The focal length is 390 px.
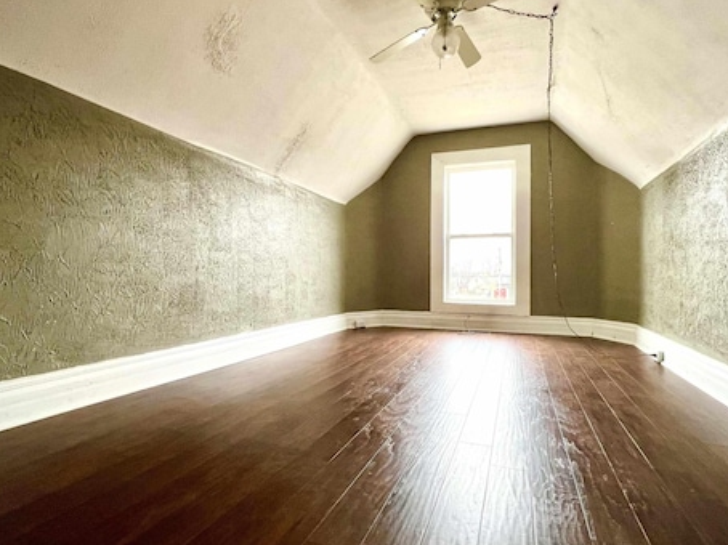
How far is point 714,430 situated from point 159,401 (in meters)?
2.54

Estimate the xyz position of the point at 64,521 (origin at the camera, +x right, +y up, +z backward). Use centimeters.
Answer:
(-77, -64, -101)

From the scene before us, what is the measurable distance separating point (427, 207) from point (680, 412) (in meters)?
3.35

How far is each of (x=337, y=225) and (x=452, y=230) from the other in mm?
1408

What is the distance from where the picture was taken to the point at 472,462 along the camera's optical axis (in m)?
1.33

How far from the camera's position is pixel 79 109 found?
196 cm

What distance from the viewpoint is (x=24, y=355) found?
68.2 inches

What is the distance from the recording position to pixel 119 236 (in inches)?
84.4

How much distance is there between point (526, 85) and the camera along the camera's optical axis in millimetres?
3455

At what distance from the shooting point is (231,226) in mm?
2967

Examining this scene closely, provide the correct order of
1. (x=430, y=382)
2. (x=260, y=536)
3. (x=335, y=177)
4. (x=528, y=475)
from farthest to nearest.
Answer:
(x=335, y=177)
(x=430, y=382)
(x=528, y=475)
(x=260, y=536)

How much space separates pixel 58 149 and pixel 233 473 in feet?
5.61

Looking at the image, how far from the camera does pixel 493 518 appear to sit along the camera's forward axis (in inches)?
40.1

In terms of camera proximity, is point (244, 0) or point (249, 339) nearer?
point (244, 0)

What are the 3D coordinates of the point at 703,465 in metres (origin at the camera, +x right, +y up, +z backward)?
(1.15, -0.66, -1.32)

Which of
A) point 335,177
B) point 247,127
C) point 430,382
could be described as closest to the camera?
point 430,382

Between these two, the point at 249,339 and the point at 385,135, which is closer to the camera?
the point at 249,339

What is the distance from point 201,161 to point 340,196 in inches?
80.7

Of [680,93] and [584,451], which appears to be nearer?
[584,451]

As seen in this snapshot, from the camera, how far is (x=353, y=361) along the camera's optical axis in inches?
117

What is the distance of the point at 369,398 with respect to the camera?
206cm

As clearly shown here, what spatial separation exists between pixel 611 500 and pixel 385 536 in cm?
66

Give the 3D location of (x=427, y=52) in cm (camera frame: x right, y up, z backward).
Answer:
(47, 162, -290)
